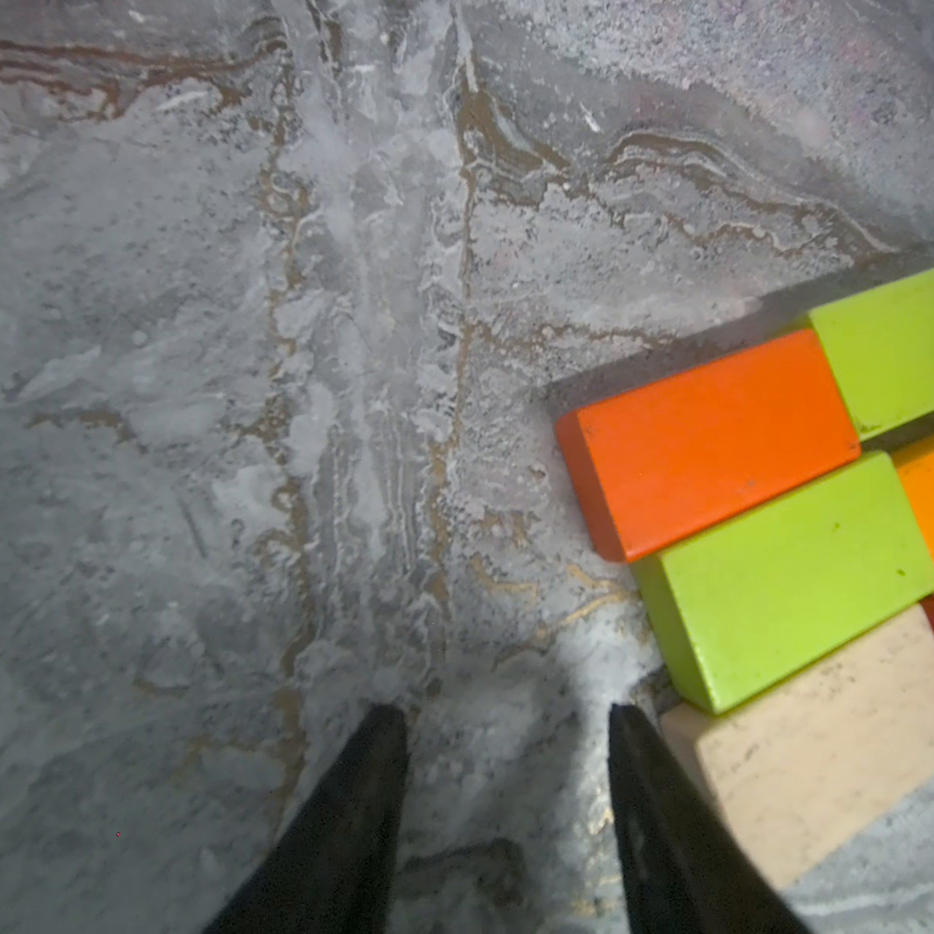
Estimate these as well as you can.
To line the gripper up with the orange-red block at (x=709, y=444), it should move 3.9 cm to the right and 4.1 cm up.
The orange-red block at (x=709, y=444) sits 10.2 cm from the camera.
